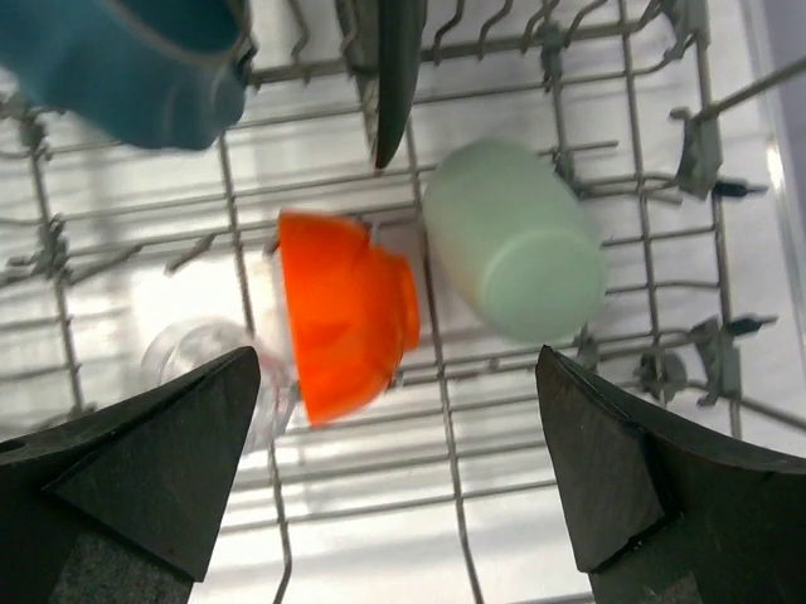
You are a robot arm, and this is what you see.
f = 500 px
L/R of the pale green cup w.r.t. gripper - Right
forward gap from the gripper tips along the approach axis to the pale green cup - 6 centimeters
